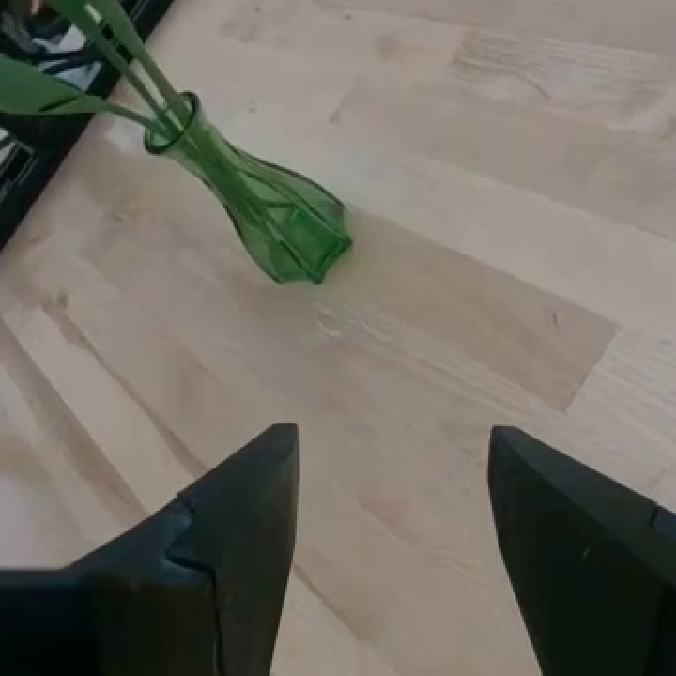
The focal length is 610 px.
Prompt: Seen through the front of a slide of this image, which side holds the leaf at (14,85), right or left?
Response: left

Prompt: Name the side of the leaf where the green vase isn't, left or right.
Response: left

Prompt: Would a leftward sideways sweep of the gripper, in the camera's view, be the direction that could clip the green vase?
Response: yes

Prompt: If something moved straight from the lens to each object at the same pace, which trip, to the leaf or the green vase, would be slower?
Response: the green vase

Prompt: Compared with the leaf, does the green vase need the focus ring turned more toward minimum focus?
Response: no

